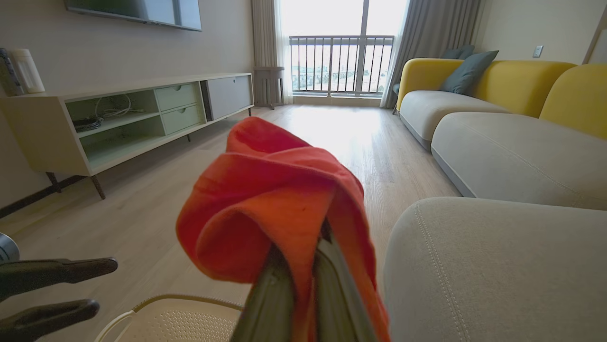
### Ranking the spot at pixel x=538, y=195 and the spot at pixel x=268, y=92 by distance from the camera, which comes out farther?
the spot at pixel x=268, y=92

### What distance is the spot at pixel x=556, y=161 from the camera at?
0.69 m

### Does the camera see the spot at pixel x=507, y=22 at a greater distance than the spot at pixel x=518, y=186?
yep

